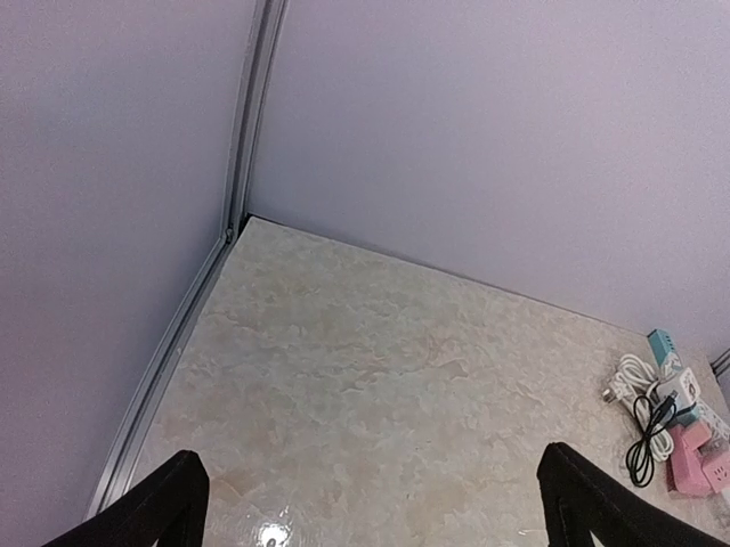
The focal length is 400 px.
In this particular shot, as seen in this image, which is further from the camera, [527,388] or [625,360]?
[625,360]

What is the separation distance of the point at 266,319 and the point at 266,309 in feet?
0.057

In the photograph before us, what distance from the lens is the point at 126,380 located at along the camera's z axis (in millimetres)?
347

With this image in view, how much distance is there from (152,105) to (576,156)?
524mm

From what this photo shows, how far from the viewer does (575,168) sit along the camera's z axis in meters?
0.515

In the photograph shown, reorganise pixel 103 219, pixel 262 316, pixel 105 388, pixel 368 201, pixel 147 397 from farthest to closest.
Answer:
pixel 368 201 > pixel 262 316 > pixel 147 397 > pixel 105 388 > pixel 103 219

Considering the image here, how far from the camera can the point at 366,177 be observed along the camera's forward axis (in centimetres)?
56.5

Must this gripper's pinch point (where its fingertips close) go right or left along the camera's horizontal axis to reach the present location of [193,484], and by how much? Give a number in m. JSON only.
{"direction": "left", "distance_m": 0.046}

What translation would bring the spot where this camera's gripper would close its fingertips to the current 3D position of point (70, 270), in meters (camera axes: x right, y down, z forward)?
(-0.198, -0.053, 0.124)

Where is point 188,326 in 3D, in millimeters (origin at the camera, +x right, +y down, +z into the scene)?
(-212, 62, 449)

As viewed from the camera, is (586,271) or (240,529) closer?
(240,529)

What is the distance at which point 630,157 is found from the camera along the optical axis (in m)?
0.488

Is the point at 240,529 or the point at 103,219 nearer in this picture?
the point at 103,219

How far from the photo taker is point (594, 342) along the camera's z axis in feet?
2.131

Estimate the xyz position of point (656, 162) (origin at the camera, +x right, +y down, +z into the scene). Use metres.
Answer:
(0.438, -0.169, 0.483)

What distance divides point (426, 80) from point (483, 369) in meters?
0.390

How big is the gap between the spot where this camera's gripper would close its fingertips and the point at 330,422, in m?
0.338

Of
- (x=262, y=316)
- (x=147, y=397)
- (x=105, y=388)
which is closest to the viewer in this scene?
(x=105, y=388)

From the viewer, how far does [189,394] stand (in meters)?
0.383

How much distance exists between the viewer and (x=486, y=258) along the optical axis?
25.09 inches

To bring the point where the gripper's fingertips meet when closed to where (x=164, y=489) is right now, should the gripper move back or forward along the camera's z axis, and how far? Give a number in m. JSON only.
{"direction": "back", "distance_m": 0.021}

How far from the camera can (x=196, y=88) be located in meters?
0.334

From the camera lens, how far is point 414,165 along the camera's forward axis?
0.546 meters

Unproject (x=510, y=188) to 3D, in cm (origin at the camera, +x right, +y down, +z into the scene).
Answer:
(20.9, -12.4, 55.2)

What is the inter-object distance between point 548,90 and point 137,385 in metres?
0.605

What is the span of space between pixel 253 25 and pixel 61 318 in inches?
15.11

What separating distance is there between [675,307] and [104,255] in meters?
0.936
